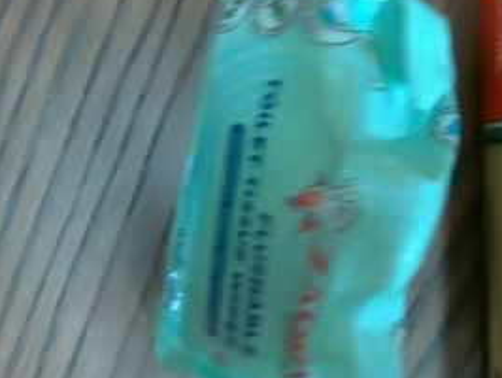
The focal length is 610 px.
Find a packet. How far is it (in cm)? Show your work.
Position in the image: (329, 123)
Opposite edges: (185, 174), (437, 219)
Apparent size = √((437 − 185)² + (219 − 174)²) = 256 px
Physical size ≈ 5.8 cm
Distance = focal length × physical size / apparent size = 610 × 5.8 / 256 = 13.8 cm
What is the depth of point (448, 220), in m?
0.176
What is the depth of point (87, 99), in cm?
17.7
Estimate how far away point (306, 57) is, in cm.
12.9
